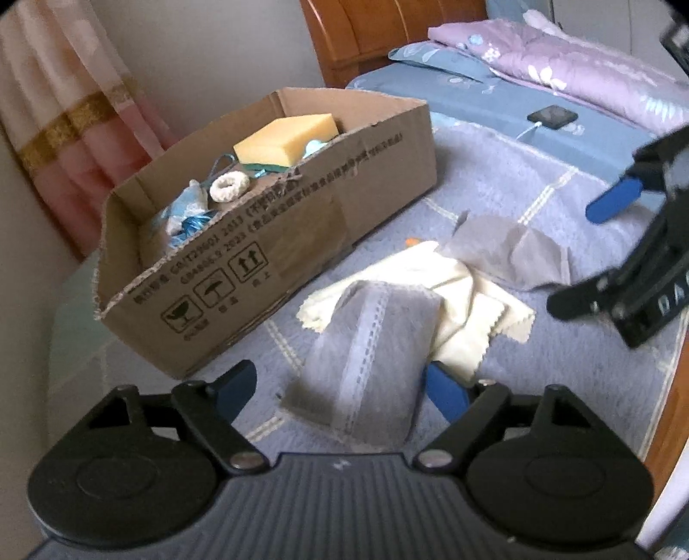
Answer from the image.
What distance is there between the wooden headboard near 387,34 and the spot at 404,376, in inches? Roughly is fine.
Around 49 in.
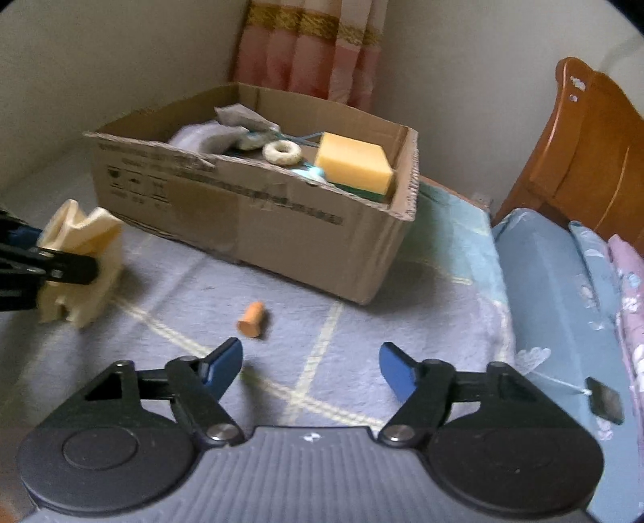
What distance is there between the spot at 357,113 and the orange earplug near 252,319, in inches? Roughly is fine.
Around 12 in.
